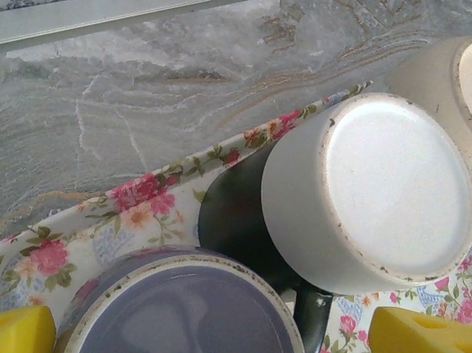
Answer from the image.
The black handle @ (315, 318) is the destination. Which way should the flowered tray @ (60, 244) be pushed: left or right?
right
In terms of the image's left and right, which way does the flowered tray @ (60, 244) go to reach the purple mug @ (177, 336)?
right
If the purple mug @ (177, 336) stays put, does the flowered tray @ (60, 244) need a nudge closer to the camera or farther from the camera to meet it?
closer
